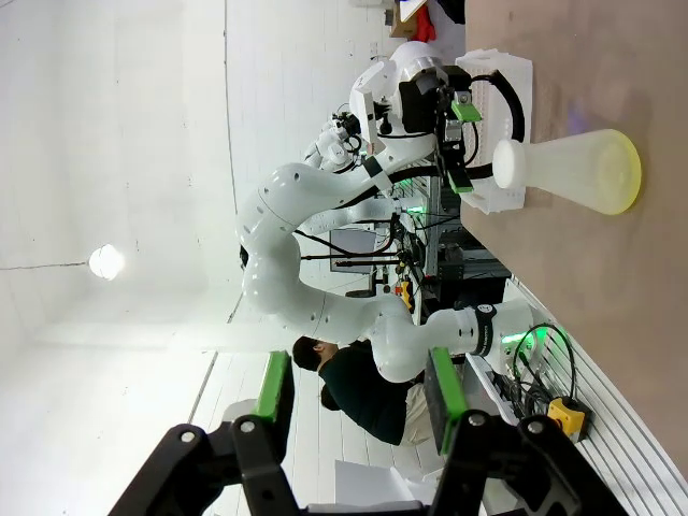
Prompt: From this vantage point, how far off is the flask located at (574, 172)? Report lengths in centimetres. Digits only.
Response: 38.1

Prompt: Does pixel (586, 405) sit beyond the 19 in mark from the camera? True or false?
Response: True.

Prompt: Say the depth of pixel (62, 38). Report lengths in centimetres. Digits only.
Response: 328.4

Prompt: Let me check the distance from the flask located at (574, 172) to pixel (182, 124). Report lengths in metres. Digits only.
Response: 4.467

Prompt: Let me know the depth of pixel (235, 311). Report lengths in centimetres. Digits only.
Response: 420.5

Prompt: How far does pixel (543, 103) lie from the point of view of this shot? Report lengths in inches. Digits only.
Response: 21.2

